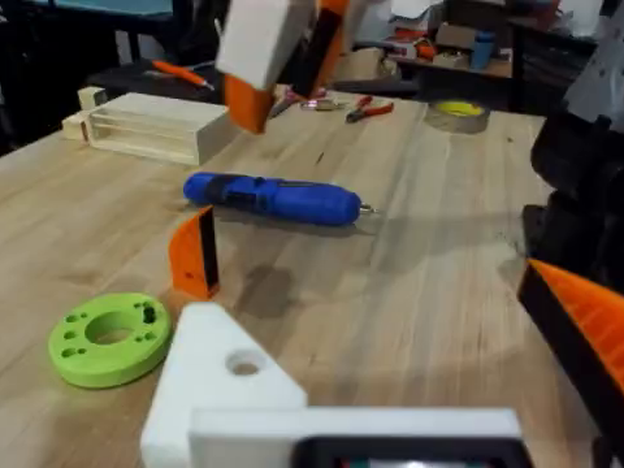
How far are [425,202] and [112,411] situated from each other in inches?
16.55

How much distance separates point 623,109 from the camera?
14.39 inches

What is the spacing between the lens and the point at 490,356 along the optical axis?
1.244ft

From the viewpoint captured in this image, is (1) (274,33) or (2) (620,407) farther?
(1) (274,33)

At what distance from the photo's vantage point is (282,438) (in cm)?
9.9

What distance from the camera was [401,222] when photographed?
0.547m

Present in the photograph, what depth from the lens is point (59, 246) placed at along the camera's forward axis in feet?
1.594

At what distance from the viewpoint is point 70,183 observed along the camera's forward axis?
0.601m

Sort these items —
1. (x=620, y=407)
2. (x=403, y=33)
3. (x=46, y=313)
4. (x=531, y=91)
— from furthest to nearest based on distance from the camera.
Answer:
(x=403, y=33)
(x=531, y=91)
(x=46, y=313)
(x=620, y=407)

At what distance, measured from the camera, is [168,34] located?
1.617m

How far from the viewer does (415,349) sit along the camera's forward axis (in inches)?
15.07

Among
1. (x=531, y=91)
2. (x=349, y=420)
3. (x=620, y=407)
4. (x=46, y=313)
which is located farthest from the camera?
(x=531, y=91)

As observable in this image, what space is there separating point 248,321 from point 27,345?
17.5cm

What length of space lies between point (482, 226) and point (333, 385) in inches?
11.60

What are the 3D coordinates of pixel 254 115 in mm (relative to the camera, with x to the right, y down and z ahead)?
(-37, -76, 302)

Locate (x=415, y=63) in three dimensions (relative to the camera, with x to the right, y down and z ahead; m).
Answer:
(0.428, -0.707, 1.976)

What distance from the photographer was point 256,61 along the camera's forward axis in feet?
0.873

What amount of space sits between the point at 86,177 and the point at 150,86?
23.0cm

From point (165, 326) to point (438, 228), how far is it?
323 mm

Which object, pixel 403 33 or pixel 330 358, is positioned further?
pixel 403 33

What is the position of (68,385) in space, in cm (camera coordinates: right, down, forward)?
(-17.7, 11.0, 33.9)

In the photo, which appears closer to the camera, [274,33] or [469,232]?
[274,33]

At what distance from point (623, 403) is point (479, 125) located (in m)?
0.704
